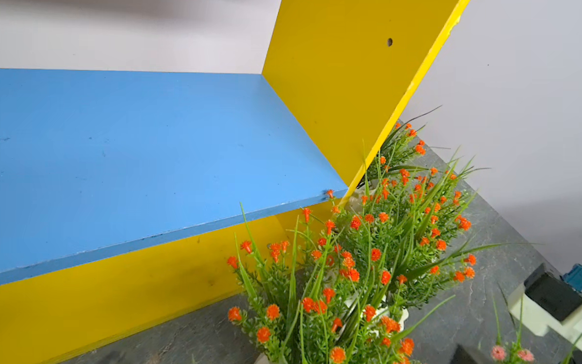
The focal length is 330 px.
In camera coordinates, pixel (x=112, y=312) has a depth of 31 centimeters.
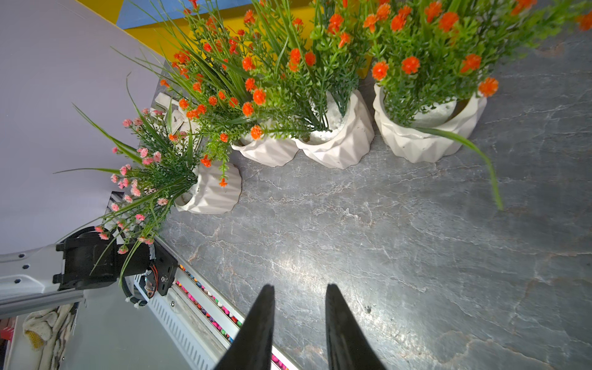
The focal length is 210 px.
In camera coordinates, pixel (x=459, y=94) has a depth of 13 centimeters.
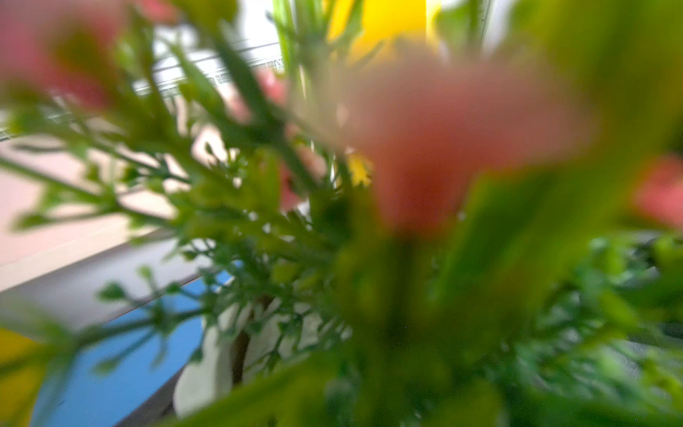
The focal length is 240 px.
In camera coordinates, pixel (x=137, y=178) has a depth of 11 centimeters.
